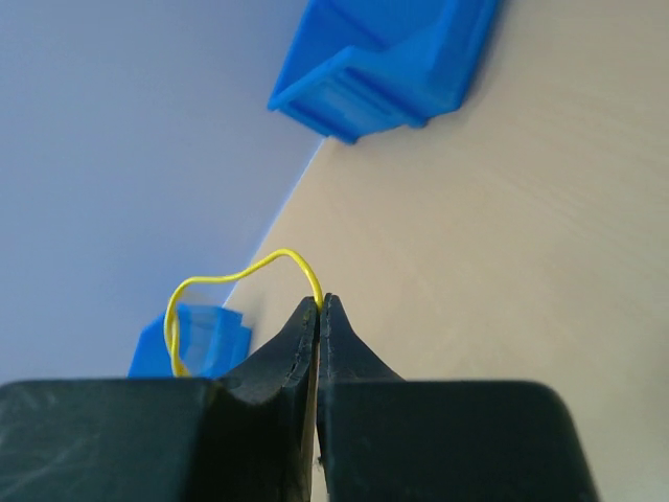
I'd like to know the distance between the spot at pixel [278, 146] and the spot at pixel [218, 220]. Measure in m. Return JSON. {"value_m": 0.154}
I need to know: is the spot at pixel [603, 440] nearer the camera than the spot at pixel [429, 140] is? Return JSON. {"value": true}
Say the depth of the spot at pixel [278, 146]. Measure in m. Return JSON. {"value_m": 0.614}
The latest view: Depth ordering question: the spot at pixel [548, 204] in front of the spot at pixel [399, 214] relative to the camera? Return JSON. {"value": true}
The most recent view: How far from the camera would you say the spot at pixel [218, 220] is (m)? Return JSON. {"value_m": 0.658}
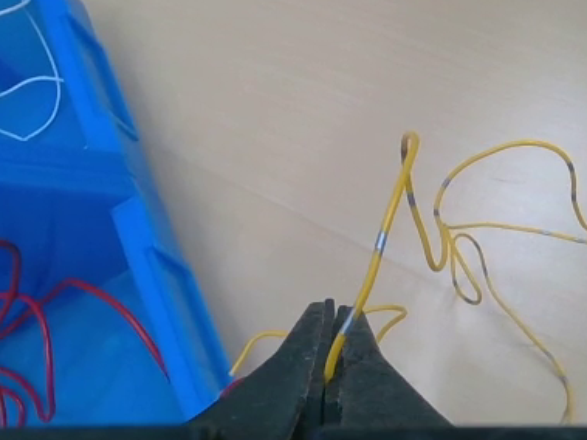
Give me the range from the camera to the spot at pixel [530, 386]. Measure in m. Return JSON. {"value_m": 0.255}
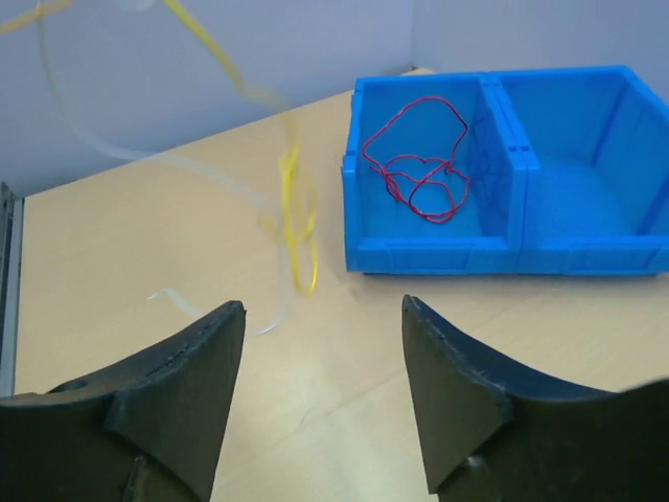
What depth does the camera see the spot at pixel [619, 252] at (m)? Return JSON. {"value_m": 0.341}
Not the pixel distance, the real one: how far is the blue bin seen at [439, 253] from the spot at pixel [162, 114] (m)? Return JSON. {"value_m": 0.519}
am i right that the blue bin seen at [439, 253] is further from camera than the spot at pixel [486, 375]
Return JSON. {"value": true}
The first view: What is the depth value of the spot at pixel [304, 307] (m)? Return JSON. {"value_m": 0.131}
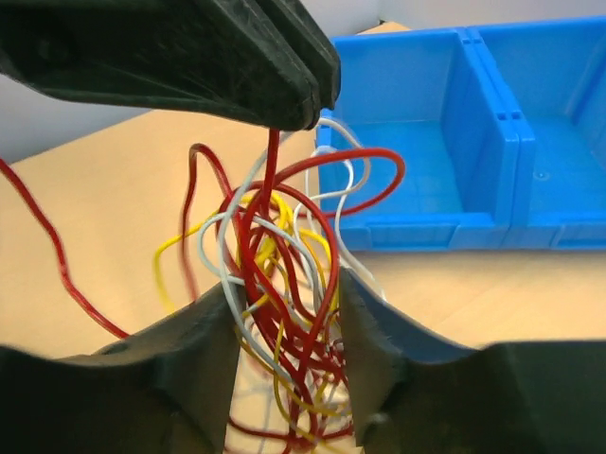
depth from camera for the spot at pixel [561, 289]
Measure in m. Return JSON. {"value_m": 0.311}
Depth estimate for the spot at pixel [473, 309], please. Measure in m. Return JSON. {"value_m": 0.309}
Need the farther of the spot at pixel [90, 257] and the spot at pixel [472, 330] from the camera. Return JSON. {"value": "spot at pixel [90, 257]"}
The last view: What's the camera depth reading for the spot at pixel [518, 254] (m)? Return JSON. {"value_m": 0.338}
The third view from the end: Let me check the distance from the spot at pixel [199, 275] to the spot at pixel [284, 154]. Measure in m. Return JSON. {"value_m": 0.079}
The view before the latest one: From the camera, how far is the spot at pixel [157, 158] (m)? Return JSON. {"value_m": 0.626}
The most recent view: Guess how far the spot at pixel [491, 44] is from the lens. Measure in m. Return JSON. {"value_m": 0.402}
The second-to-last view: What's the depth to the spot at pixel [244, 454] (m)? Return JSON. {"value_m": 0.300}
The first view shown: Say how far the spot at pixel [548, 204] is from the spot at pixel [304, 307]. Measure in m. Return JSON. {"value_m": 0.196}
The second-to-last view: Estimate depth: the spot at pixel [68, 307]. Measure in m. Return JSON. {"value_m": 0.420}
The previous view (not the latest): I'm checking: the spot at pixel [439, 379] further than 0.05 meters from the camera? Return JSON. {"value": true}
